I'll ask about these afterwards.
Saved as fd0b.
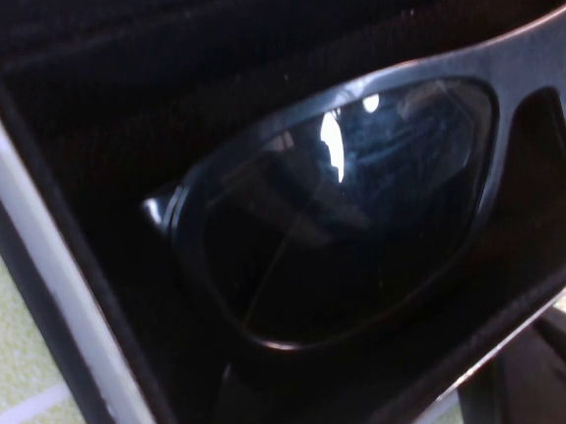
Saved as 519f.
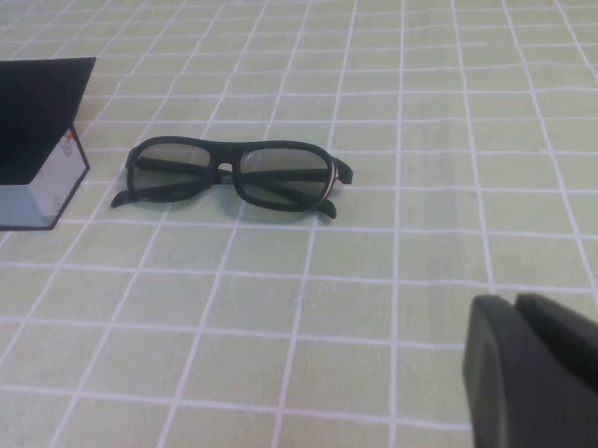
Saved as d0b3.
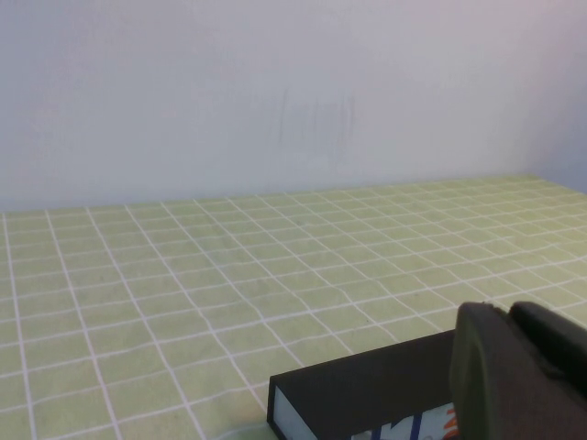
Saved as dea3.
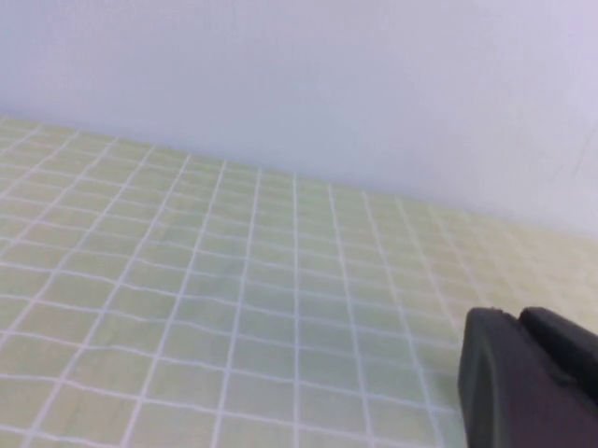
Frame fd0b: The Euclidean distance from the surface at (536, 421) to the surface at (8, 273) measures 0.081 meters.
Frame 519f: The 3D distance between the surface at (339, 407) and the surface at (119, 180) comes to 0.237 meters.
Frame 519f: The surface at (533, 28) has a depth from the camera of 0.511 meters.
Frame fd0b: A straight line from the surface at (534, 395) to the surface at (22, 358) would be 0.077 meters long.
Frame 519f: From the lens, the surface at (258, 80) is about 0.492 meters away.
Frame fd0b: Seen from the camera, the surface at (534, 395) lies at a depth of 0.079 meters.
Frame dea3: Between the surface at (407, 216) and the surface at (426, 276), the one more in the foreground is the surface at (426, 276).
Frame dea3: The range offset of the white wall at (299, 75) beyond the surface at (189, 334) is 0.309 meters.
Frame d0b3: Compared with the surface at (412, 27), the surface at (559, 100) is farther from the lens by 0.181 meters.
